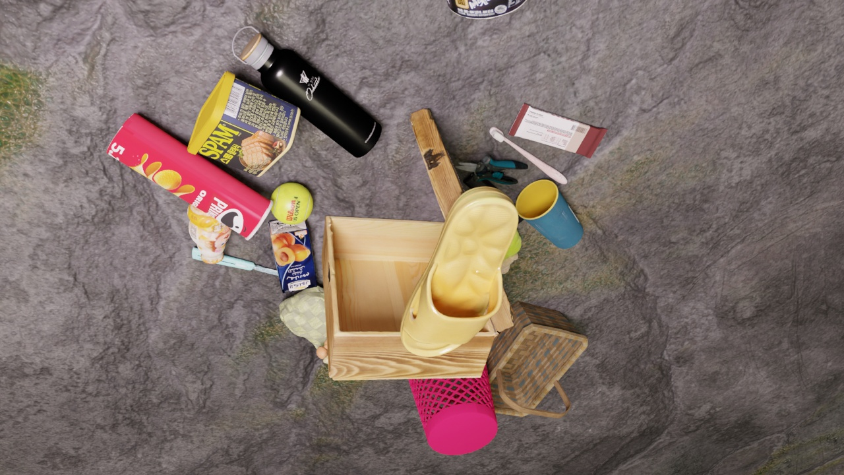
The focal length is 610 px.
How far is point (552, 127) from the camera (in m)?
0.96
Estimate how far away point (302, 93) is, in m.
0.80
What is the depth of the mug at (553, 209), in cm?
103.7
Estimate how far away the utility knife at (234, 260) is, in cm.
103.0
